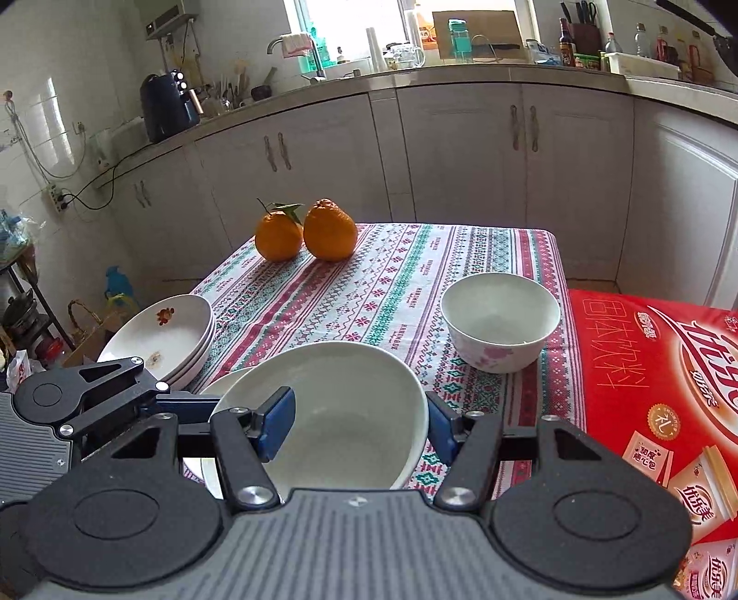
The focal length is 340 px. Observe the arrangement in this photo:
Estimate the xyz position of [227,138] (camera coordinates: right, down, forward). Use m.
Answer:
(-0.496, -0.680, 1.118)

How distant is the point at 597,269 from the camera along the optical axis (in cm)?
100.2

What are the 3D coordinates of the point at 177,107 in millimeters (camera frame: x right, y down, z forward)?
(-773, -900, 1126)

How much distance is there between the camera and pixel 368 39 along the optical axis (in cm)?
108.7

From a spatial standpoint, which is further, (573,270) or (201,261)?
(201,261)

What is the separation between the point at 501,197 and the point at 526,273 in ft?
2.352

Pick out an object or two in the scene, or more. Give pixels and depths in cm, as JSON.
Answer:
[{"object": "plain white bowl", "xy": [332, 406], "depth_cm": 17.5}, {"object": "flowered bowl", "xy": [500, 323], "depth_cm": 33.0}, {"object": "red box", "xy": [646, 369], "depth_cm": 25.4}]

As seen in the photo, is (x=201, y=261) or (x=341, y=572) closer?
(x=341, y=572)

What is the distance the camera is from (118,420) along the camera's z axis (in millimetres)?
135

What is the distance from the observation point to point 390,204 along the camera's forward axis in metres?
1.132

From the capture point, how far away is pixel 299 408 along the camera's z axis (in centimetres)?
17.4

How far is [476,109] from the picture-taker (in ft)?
2.746

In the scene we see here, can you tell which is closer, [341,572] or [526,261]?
[341,572]

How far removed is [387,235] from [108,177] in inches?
67.55

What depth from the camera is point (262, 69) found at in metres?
1.317

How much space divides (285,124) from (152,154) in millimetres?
712

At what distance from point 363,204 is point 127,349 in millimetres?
946

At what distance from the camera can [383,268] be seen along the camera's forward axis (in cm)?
47.5
